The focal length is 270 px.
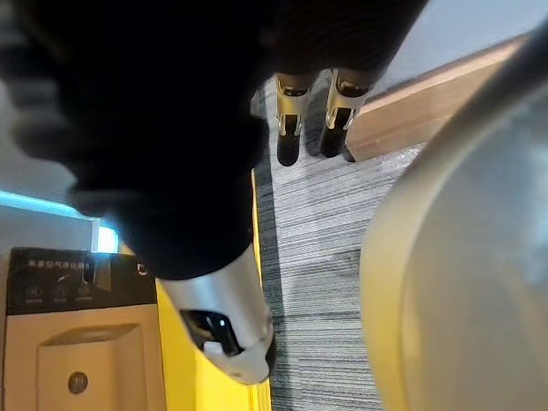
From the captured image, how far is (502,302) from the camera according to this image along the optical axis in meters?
0.15

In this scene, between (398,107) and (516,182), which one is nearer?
(516,182)

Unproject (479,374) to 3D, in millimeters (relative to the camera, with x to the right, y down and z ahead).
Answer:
(112, 92, 143)

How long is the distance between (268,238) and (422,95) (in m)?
0.45

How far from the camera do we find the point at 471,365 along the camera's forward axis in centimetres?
14.4

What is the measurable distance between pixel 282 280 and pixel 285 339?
0.436ft

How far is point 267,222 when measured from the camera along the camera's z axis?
2.363 feet

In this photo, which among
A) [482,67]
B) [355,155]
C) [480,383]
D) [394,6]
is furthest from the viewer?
[355,155]

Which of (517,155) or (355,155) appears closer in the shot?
(517,155)

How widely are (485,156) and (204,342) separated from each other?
0.17 m

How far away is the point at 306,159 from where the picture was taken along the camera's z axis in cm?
70.3

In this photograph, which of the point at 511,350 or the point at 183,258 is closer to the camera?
the point at 183,258

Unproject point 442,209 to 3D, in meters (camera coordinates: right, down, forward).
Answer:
(0.092, 0.002, 0.147)

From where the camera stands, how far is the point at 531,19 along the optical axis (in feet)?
1.10

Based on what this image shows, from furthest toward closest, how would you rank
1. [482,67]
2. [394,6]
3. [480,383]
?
1. [482,67]
2. [480,383]
3. [394,6]

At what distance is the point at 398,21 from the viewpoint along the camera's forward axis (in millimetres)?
73

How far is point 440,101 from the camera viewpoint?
0.44 m

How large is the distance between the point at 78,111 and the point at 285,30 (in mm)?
44

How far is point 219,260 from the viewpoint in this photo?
77 millimetres

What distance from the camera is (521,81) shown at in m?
0.13

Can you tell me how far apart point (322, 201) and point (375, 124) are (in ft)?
0.74

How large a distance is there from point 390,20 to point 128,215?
0.08m

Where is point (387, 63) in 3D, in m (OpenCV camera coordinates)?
(0.044, -0.055, 0.106)
